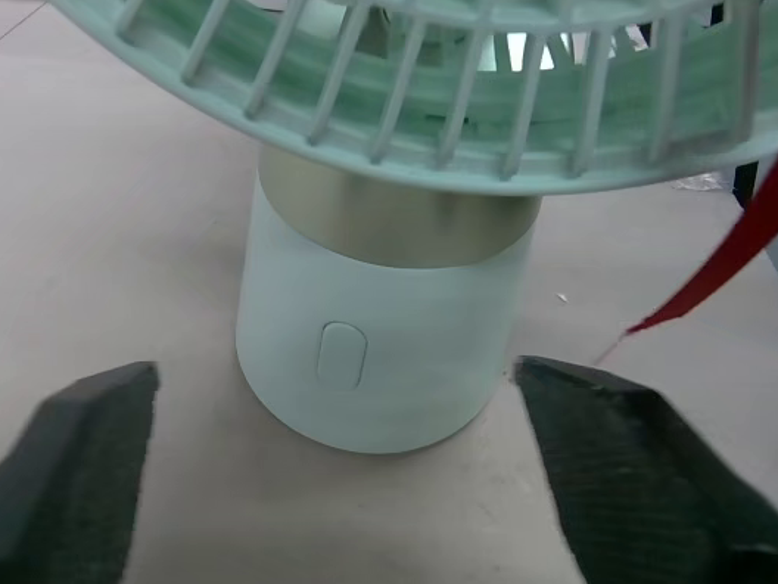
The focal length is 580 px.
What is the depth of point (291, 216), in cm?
12.2
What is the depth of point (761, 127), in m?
0.071
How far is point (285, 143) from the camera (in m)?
0.079
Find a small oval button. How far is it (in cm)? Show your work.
Position in the image: (341, 356)
Endpoints: (318, 352), (363, 360)
Span in the image = √((363 - 318)² + (360 - 352)²) = 46 px
Actual span ≈ 1.1 cm
Distance = focal length · actual span / span in the image = 580 · 1.1 / 46 = 13.9 cm
